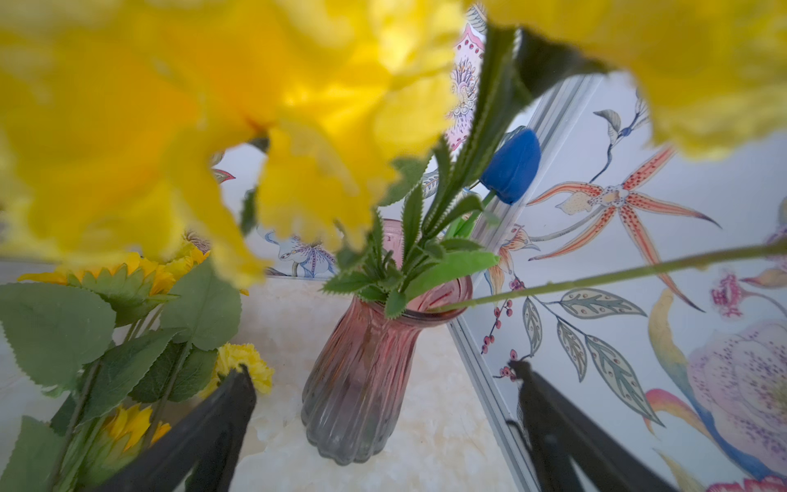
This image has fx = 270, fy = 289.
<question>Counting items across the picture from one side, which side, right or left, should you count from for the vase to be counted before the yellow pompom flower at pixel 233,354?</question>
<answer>Right</answer>
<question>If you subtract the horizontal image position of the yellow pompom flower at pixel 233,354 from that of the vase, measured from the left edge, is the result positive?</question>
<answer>Yes</answer>
